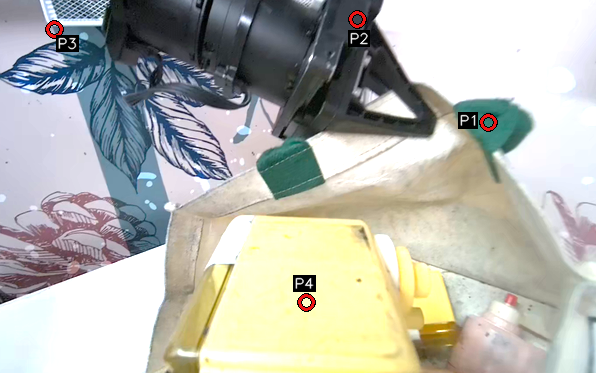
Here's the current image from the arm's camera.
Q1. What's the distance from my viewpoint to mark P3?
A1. 39 centimeters

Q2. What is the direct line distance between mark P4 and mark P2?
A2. 13 centimeters

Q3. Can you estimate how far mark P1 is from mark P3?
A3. 51 centimeters

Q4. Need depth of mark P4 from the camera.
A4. 8 centimeters

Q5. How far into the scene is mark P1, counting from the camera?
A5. 16 centimeters

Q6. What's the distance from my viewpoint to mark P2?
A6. 15 centimeters

